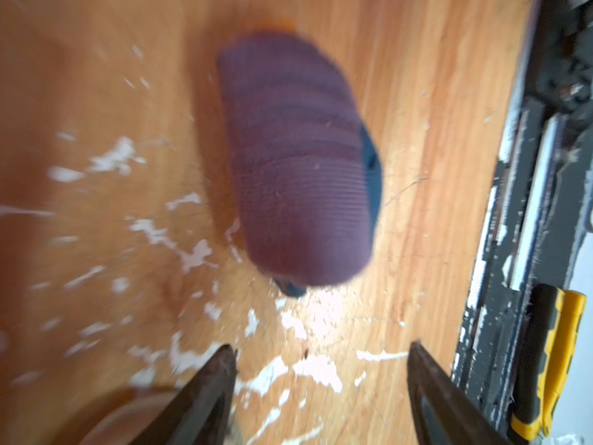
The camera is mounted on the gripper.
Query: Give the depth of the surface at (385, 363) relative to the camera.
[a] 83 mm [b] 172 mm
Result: b
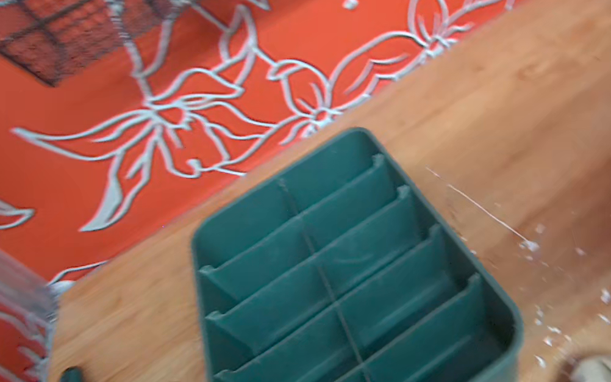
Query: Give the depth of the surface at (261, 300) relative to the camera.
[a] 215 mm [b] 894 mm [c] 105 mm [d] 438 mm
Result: d
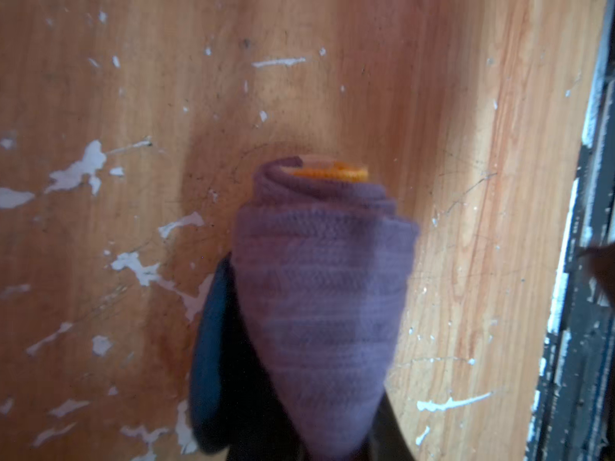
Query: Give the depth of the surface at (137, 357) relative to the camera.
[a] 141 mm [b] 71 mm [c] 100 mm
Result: c
